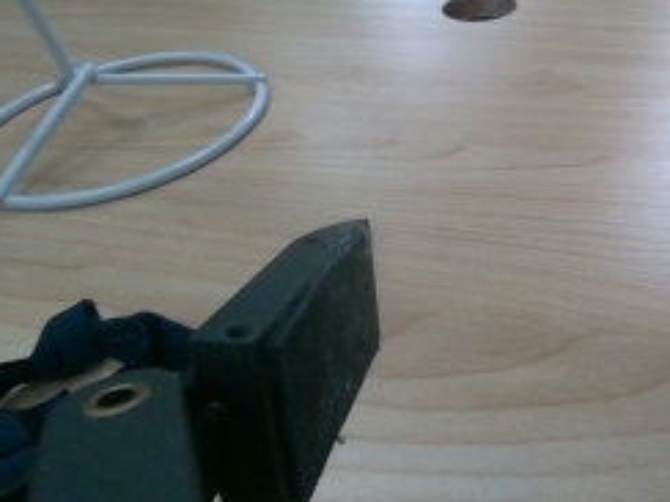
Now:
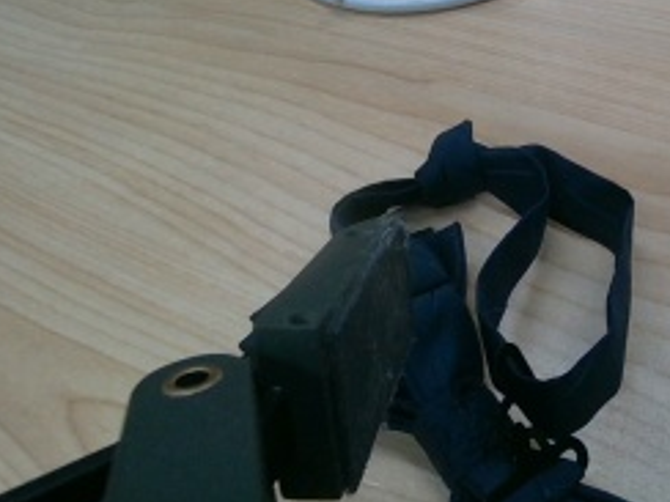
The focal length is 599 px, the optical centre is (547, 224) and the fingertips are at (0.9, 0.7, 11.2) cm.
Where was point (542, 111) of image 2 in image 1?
[182, 280]
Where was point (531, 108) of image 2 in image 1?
[173, 279]
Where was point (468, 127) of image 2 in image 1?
[85, 305]
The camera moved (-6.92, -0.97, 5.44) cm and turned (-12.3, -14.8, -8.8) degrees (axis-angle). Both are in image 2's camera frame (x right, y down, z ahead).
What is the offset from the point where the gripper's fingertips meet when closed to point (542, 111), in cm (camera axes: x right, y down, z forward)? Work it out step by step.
In image 1: (182, 280)
Lens distortion: small
Without the rotation = (182, 280) rotated by (12.3, 14.8, 8.8) degrees = (372, 112)
Shift in x = 372 - 542 = -170 px
Pixels from centre = 372 - 547 = -175 px
Depth = (focal length * move right - pixels from centre * move ahead) / shift = (599 * (-6.92) - (-175) * 5.44) / (-170) = (-4145.08 - (-952)) / (-170) = -3193.08 / (-170) = 18.8 cm
Right of the camera = (x - centre x) * depth / focal length = (542 - 547) * 18.8 / 599 = -0.2 cm
Down from the camera = (y - centre y) * depth / focal length = (111 - 224) * 18.8 / 599 = -3.5 cm
Offset = (right, down, depth) - fingertips = (-0.2, -3.5, 18.8) - (0.9, 0.7, 11.2) = (-1.1, -4.2, 7.6) cm
Between the fingers? no
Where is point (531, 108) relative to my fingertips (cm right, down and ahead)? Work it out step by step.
In image 1: (173, 279)
Lens distortion: small
Without the rotation = (173, 279) rotated by (12.3, 14.8, 8.8) degrees = (365, 110)
Shift in x = 365 - 531 = -166 px
Pixels from centre = 365 - 547 = -182 px
Depth = (focal length * move right - pixels from centre * move ahead) / shift = (599 * (-6.92) - (-182) * 5.44) / (-166) = (-4145.08 - (-990.08)) / (-166) = -3155 / (-166) = 19.0 cm
Right of the camera = (x - centre x) * depth / focal length = (531 - 547) * 19.0 / 599 = -0.5 cm
Down from the camera = (y - centre y) * depth / focal length = (108 - 224) * 19.0 / 599 = -3.7 cm
Offset = (right, down, depth) - fingertips = (-0.5, -3.7, 19.0) - (0.9, 0.7, 11.2) = (-1.4, -4.4, 7.8) cm
Between the fingers? no
